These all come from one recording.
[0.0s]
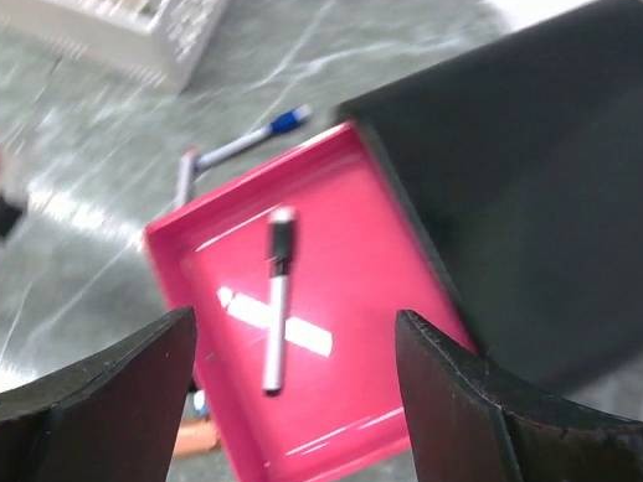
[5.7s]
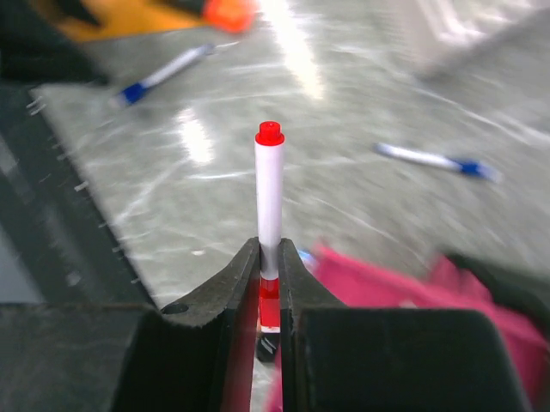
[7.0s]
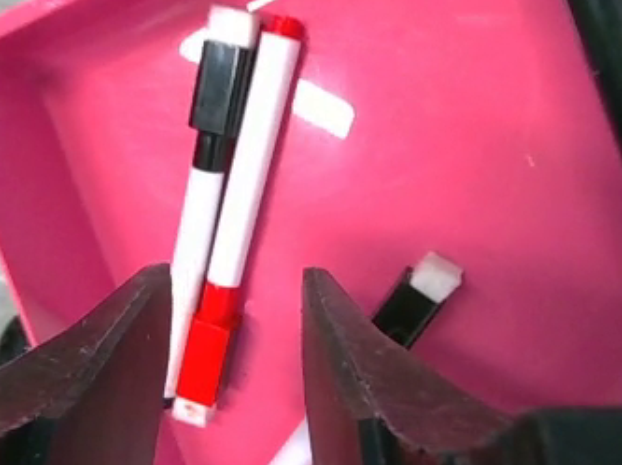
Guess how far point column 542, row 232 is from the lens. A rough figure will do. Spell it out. one hundred eighty-three millimetres
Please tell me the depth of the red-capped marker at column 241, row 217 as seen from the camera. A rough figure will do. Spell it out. one hundred eighty-nine millimetres
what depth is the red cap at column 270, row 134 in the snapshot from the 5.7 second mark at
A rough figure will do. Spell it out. one hundred twelve millimetres
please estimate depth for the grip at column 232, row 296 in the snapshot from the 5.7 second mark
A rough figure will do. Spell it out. eighty-three millimetres
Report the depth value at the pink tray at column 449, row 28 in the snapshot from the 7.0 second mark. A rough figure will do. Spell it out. one hundred seventy-five millimetres
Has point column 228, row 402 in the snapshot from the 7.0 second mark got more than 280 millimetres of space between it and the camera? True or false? false
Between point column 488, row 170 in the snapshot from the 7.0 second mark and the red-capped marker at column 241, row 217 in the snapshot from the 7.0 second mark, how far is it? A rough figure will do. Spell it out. sixty-two millimetres
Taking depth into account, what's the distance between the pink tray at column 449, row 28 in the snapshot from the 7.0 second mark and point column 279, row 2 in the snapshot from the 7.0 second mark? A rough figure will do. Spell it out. forty-two millimetres
